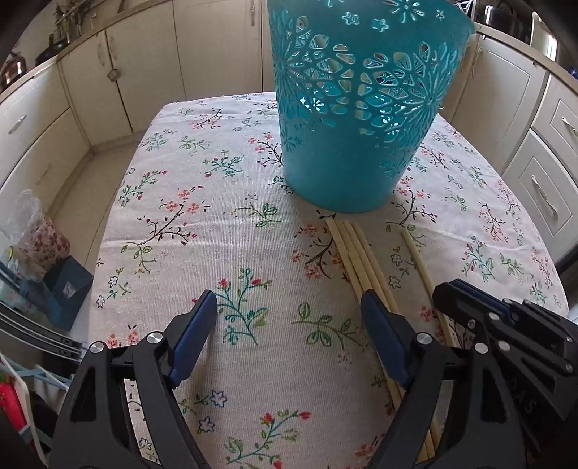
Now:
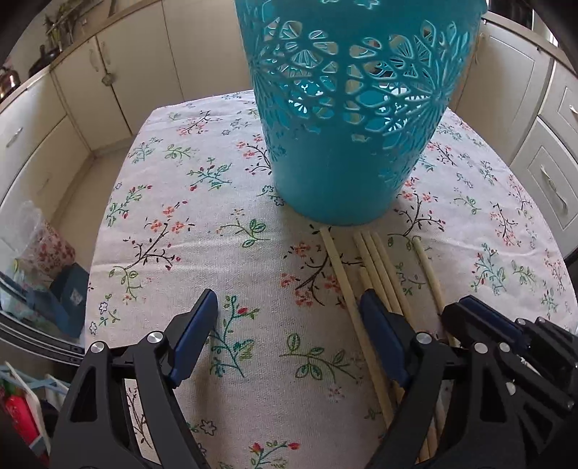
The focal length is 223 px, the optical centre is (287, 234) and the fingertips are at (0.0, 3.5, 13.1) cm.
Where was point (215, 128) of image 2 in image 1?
[227, 124]
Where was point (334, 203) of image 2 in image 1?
[340, 191]
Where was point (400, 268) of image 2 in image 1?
[397, 251]
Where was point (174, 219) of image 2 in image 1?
[190, 201]
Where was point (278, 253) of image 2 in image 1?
[289, 233]
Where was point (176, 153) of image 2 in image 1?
[190, 144]
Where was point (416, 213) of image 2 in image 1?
[411, 206]
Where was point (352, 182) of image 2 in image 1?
[357, 171]
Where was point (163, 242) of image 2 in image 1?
[179, 221]
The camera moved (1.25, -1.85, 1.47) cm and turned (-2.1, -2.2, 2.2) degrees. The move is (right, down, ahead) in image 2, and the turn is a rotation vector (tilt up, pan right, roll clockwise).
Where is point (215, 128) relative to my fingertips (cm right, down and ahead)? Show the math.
Same point in image 1: (227, 124)
Lens distortion: noticeable, but triangulation still works here
With the camera's turn undone = (227, 124) rotated by (2.1, 2.2, -2.2) degrees = (231, 117)
Parallax in x = 231 - 215 = 16 px
Pixels from centre = 231 - 287 = -56 px
Depth = (focal length * move right - pixels from centre * move ahead) / parallax = (223 * 1.25 - (-56) * 1.47) / 16 = (278.75 - (-82.32)) / 16 = 361.07 / 16 = 22.6 cm
Right of the camera: about -8.3 cm
Down from the camera: about -12.2 cm
Offset = (right, down, depth) - fingertips = (-8.3, -12.2, 22.6) - (0.0, 3.5, 13.1) = (-8.3, -15.7, 9.5) cm
Between the fingers? no
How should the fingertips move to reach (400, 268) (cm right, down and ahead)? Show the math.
Same point in image 1: (397, 251)
Lens distortion: too large to triangulate
Depth by eye: about 13.0 cm
Right of the camera: about 7.3 cm
Down from the camera: about 2.2 cm
Offset = (right, down, depth) - fingertips = (7.3, 2.2, 13.0) - (0.0, 3.5, 13.1) = (7.3, -1.3, -0.1) cm
Between the fingers? no
